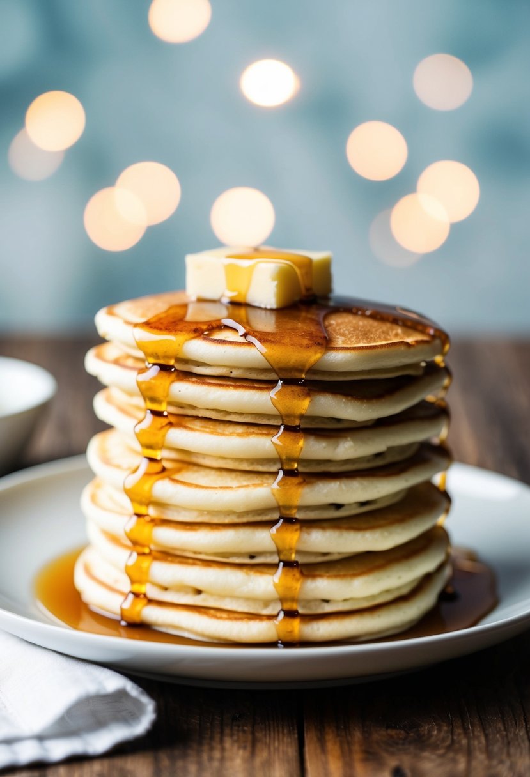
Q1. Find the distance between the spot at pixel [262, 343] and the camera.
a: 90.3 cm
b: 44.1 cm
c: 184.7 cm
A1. b

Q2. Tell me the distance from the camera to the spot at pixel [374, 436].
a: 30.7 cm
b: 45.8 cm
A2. b

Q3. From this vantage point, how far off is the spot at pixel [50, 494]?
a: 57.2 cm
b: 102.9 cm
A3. a

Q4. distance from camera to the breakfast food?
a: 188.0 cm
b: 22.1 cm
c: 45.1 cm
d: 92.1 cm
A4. c

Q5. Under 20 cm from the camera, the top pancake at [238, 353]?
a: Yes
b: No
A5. b

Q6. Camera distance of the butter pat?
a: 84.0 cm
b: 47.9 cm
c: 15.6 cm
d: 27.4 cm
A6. b

